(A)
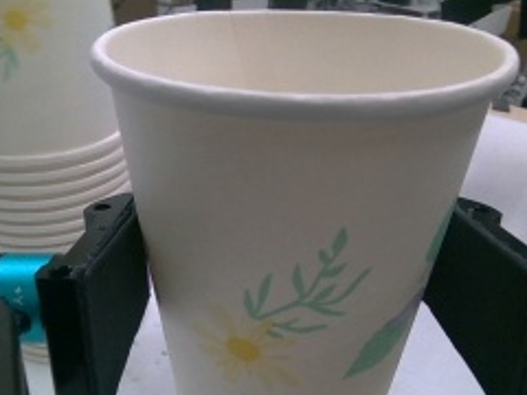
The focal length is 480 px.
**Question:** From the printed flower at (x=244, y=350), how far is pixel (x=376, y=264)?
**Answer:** 27 millimeters.

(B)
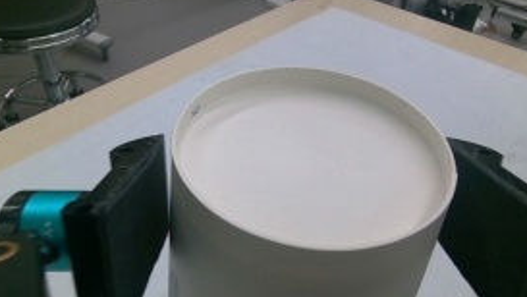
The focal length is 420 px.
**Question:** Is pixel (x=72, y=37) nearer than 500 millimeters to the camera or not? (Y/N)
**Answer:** N.

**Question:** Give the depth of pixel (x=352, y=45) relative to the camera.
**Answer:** 502 millimeters.

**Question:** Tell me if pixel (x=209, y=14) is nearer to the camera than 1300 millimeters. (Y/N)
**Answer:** N.

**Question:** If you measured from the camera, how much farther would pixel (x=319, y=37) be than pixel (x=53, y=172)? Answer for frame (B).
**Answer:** 201 millimeters.

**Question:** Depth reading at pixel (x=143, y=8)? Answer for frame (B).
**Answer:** 1983 millimeters.

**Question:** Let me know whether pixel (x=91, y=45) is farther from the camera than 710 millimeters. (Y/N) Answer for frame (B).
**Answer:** Y.

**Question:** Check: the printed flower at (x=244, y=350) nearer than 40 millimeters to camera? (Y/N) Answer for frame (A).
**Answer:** N.

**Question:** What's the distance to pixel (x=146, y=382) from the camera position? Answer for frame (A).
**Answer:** 198 millimeters.

